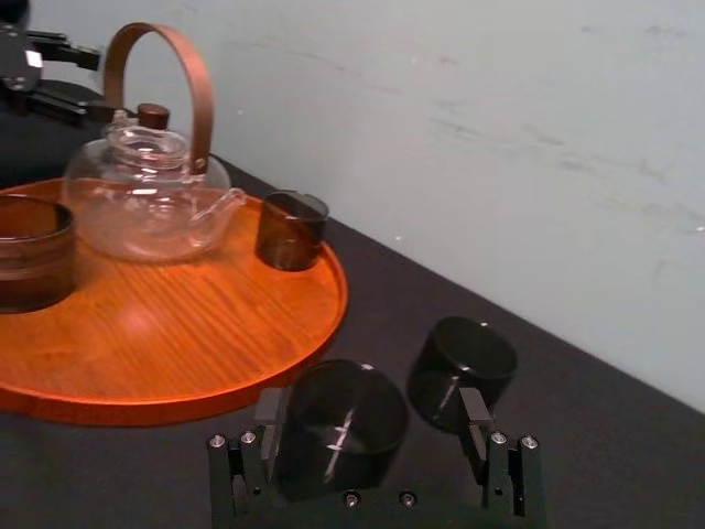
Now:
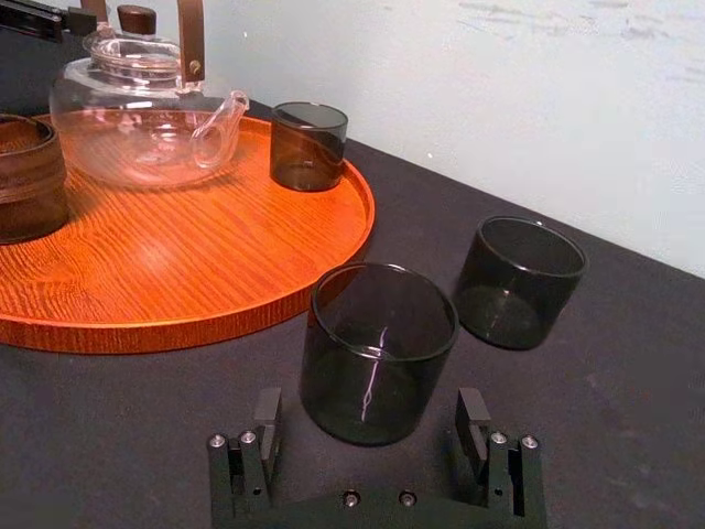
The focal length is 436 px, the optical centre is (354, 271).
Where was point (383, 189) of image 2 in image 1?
[355, 269]
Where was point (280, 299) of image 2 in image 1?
[261, 381]
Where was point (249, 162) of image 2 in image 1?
[237, 238]
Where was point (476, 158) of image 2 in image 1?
[438, 246]
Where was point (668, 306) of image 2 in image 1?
[589, 396]
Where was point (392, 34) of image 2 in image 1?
[372, 133]
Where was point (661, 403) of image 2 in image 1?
[574, 487]
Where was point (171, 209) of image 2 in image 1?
[165, 283]
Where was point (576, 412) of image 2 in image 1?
hidden
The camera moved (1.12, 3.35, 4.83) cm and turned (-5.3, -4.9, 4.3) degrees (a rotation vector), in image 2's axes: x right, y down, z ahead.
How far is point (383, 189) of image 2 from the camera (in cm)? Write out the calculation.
Match in image 1: (355, 269)
Lens distortion: small
Corrected for the turn = (355, 269) rotated by (5.3, 4.9, -4.3) degrees = (391, 227)
Disparity in y = 227 - 189 = 38 px
Pixels from centre = 227 - 271 = -44 px
Depth = (focal length * move down - pixels from centre * move ahead) / disparity = (436 * 3.35 - (-44) * 4.83) / 38 = (1460.6 - (-212.52)) / 38 = 1673.12 / 38 = 44.0 cm
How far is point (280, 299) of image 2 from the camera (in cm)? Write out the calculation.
Match in image 1: (261, 381)
Lens distortion: small
Corrected for the turn = (261, 381) rotated by (5.3, 4.9, -4.3) degrees = (307, 343)
Disparity in y = 343 - 299 = 44 px
Pixels from centre = 343 - 271 = 72 px
Depth = (focal length * move down - pixels from centre * move ahead) / disparity = (436 * 3.35 - 72 * 4.83) / 44 = (1460.6 - 347.76) / 44 = 1112.84 / 44 = 25.3 cm
